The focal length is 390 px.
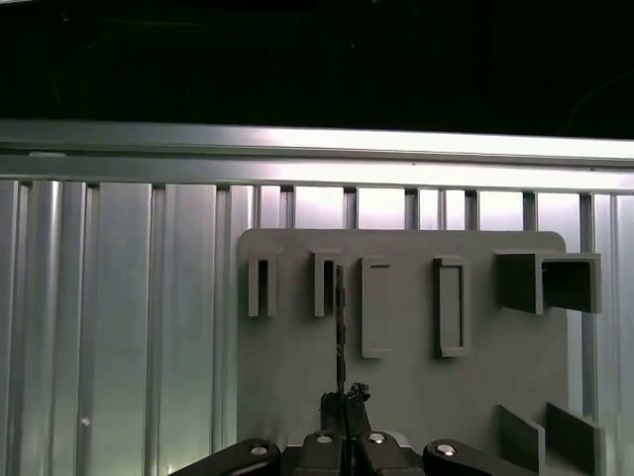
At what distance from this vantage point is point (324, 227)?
24.5 cm

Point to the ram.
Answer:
[341, 327]

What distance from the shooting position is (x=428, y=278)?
0.24 metres

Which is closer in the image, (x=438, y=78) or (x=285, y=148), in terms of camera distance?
(x=285, y=148)

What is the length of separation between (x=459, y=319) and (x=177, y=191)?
187 millimetres

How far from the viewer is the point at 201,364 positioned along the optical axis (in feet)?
0.78

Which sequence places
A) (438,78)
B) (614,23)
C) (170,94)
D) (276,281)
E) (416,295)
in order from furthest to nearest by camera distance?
(614,23) > (438,78) > (170,94) > (416,295) > (276,281)

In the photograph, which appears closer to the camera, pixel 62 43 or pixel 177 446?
pixel 177 446

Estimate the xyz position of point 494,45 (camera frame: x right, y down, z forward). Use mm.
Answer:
(479, -530, 1039)

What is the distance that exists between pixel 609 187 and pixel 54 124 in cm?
35.8

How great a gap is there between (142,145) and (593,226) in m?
0.30

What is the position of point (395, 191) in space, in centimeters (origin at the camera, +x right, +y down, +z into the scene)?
(5.1, -3.3, 25.0)

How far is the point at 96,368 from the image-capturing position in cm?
23.3

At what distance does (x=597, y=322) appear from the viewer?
0.842 feet

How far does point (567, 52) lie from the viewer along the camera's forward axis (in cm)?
106.0

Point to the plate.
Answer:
[427, 387]

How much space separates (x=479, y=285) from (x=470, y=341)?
37 mm

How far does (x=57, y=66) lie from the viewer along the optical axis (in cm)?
93.3

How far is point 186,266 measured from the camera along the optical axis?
0.24 meters
